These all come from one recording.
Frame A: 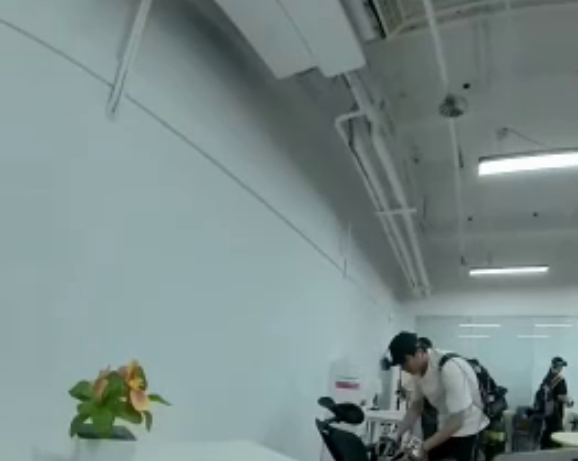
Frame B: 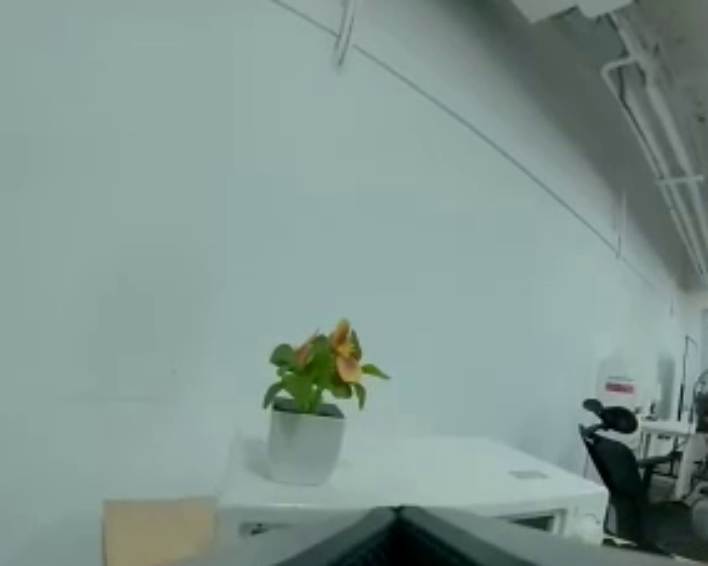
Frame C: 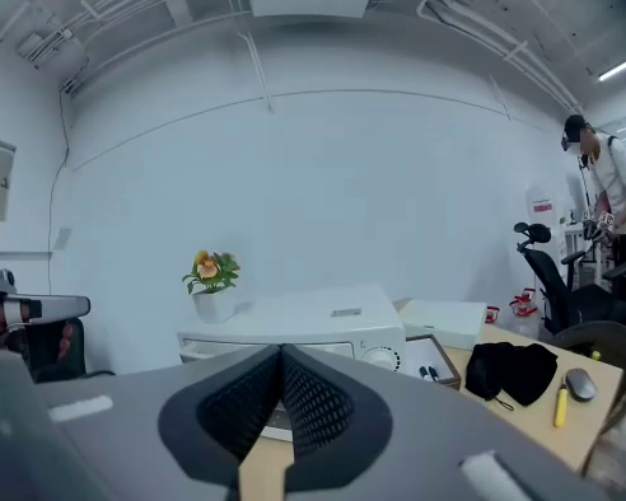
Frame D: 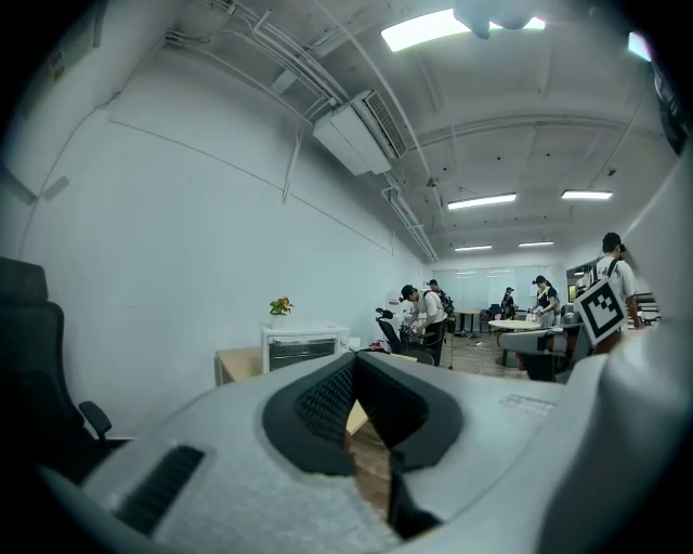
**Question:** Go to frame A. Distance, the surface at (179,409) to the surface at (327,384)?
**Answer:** About 1.65 m.

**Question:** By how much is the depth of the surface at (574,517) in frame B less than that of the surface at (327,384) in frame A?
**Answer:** 2.16 m.

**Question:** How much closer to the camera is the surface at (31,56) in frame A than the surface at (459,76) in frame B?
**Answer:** 0.64 m.

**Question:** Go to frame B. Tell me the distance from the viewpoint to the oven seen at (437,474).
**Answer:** About 0.36 m.

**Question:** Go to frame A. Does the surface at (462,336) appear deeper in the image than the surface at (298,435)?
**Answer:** Yep.

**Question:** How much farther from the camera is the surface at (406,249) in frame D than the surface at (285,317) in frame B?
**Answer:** 3.13 m.

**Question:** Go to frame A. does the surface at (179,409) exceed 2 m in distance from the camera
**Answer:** Nope.

